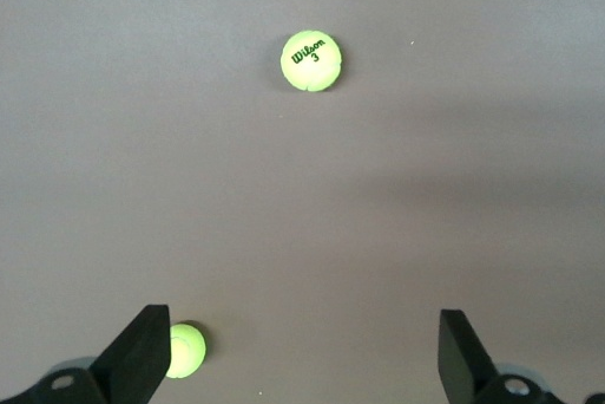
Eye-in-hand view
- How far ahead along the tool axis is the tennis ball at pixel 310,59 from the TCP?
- 13.6 inches.
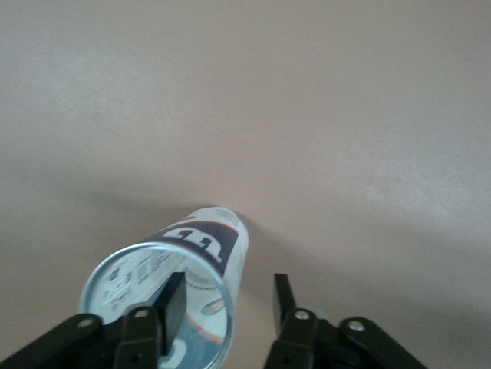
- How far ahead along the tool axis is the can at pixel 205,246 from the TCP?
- 0.7 inches.
